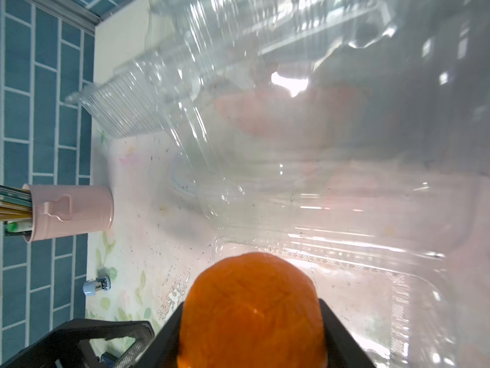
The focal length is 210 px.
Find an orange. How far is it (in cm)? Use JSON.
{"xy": [250, 322], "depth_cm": 6.7}
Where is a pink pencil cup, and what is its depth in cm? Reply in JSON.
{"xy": [71, 210], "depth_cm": 36.8}
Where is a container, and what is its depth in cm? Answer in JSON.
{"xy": [322, 106], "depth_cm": 19.8}
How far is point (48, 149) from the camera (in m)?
0.470
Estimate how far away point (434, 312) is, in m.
0.153
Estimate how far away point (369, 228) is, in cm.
17.6
